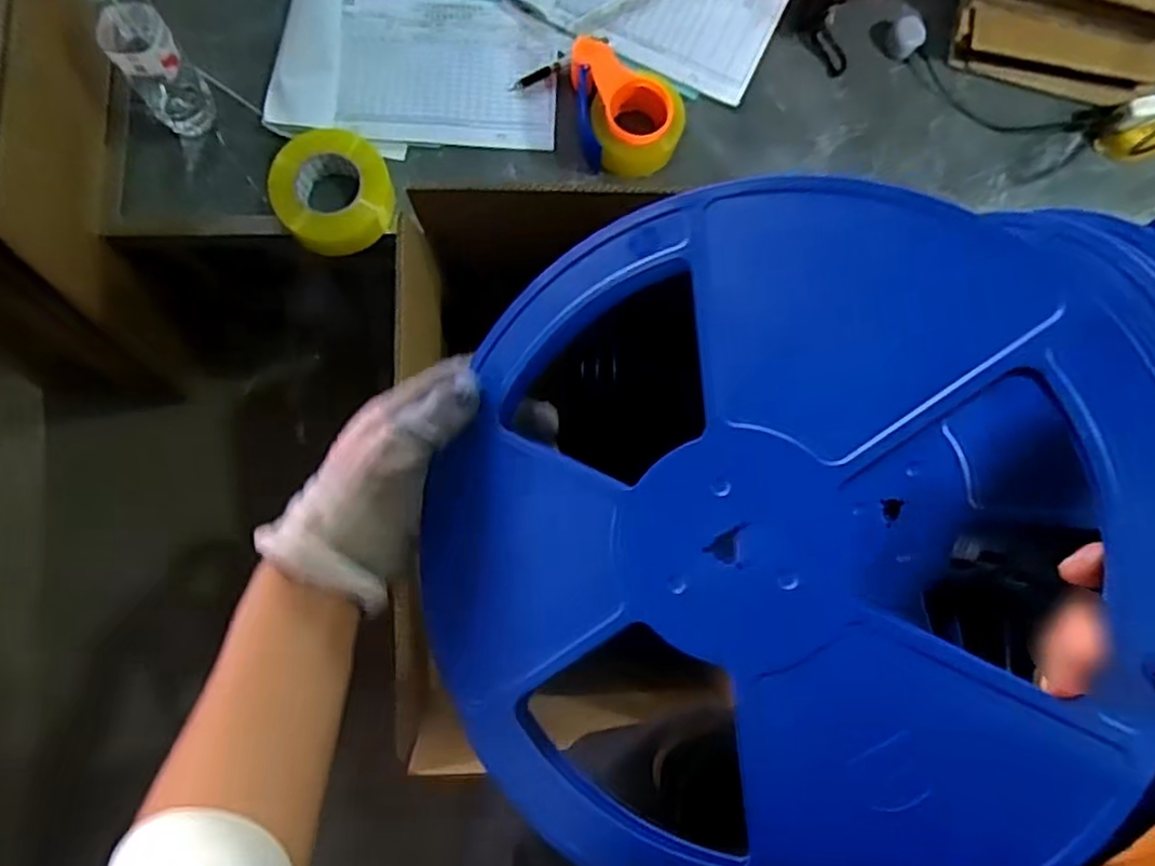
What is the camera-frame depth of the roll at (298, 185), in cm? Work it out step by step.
Edges: (266, 192), (395, 192)
Real size parallel to the image plane ≈ 15.1 cm
Size in the image = 395 - 266 = 129 px
Focal length ≈ 720 px
Distance = focal length · real size / size in the image = 720 · 15.1 / 129 = 84.3 cm
